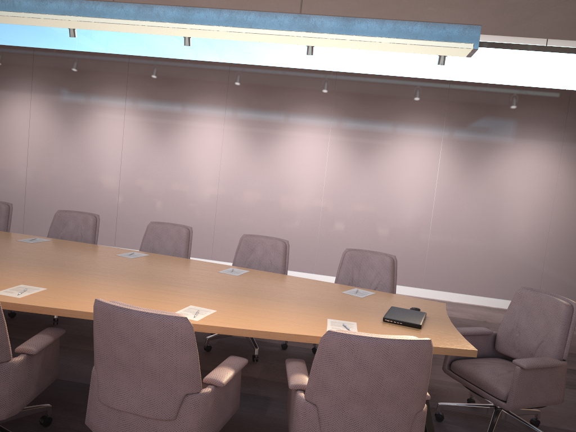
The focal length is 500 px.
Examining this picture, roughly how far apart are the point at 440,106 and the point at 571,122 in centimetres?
171

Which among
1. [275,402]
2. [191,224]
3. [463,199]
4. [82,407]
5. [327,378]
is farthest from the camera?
[191,224]

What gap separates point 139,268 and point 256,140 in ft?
12.9

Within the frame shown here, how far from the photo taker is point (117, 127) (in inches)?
298

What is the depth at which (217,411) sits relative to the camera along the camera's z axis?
7.52 feet

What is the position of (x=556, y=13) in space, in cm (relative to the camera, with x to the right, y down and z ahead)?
(220, -166, 409)

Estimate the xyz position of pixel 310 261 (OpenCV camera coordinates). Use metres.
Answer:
(0.33, 0.66, 7.29)

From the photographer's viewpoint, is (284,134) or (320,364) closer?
(320,364)

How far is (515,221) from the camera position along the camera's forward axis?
684cm

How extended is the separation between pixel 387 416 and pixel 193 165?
5.84 metres

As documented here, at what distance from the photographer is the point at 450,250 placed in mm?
6988

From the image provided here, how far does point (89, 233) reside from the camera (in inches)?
191

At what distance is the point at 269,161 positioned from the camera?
23.8ft

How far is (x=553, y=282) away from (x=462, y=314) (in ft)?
4.96

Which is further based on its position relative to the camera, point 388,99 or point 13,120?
point 13,120

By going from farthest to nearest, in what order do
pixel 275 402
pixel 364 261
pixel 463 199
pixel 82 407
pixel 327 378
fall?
pixel 463 199 > pixel 364 261 > pixel 275 402 > pixel 82 407 > pixel 327 378

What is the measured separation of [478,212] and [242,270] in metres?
4.20

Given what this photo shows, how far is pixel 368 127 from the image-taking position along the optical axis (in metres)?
7.03

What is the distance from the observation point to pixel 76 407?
307 centimetres

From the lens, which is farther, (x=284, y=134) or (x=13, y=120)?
(x=13, y=120)

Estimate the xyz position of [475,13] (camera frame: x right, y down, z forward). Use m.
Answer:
(1.61, -1.74, 4.29)

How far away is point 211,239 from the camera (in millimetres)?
7482

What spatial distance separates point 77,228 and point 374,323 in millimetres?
3294
